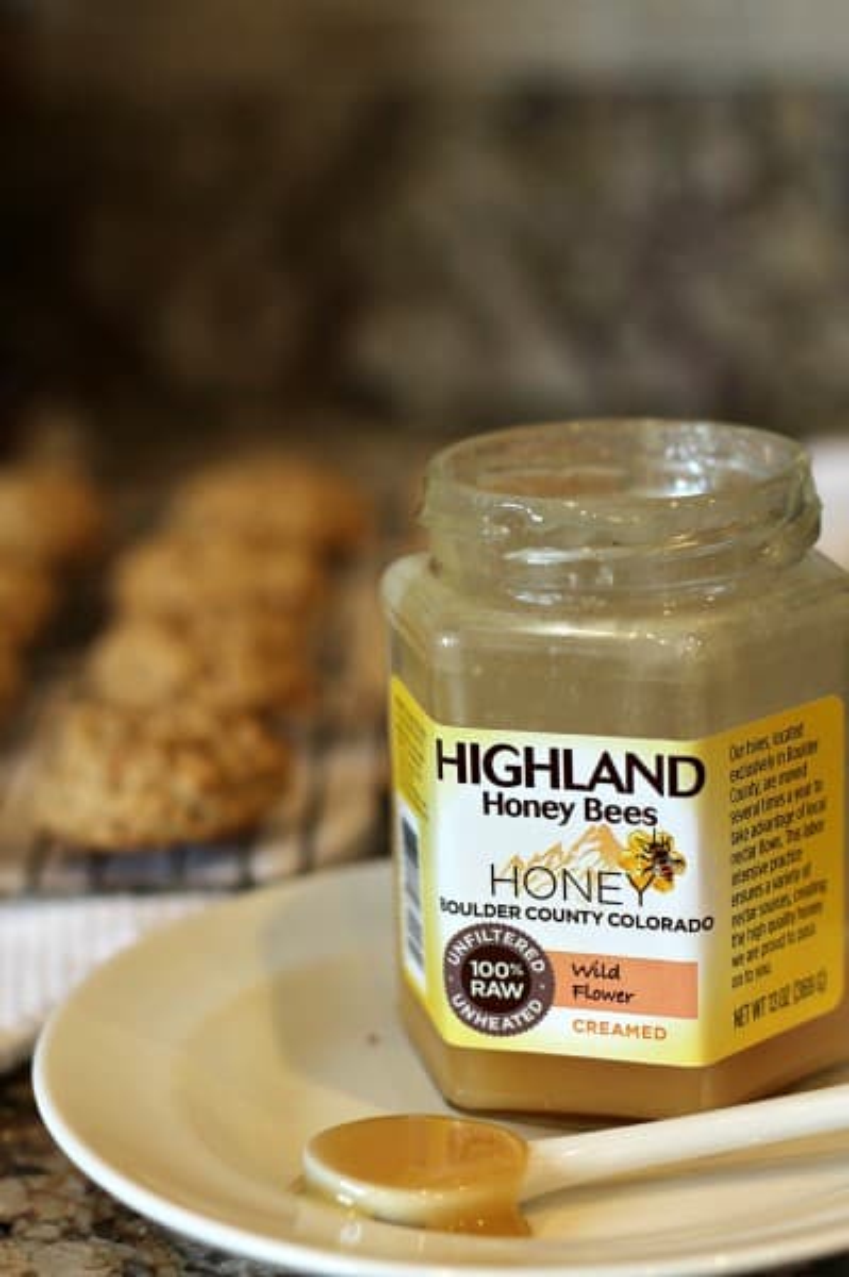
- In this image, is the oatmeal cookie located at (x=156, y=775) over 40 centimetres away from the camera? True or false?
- True.
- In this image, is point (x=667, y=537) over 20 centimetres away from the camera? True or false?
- True.
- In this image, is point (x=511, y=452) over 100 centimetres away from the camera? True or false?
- False.
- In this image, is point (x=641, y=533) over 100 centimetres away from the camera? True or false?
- False.
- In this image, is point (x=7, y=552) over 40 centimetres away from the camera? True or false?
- True.
